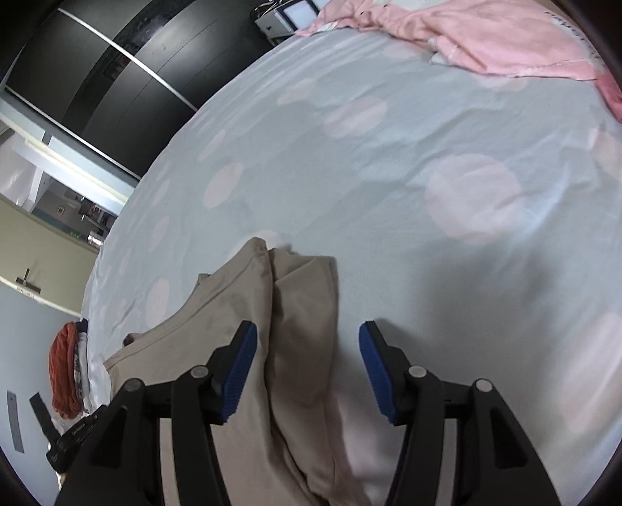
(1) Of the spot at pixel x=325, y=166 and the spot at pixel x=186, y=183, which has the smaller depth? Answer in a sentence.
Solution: The spot at pixel x=325, y=166 is the nearer one.
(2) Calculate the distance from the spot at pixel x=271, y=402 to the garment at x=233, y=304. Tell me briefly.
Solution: Around 8.4 centimetres, point to point.
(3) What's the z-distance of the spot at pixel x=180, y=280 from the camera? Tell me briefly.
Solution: About 26.1 centimetres from the camera.
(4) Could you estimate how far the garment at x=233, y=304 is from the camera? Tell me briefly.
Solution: Approximately 18.4 centimetres.
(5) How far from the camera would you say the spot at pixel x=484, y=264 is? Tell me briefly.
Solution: Looks like 11.1 centimetres.
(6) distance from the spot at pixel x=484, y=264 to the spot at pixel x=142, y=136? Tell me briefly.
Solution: Roughly 182.8 centimetres in a straight line.
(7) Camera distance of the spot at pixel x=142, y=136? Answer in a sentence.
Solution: I'd estimate 116.4 centimetres.
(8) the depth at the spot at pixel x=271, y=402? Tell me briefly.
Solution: Roughly 13.3 centimetres.
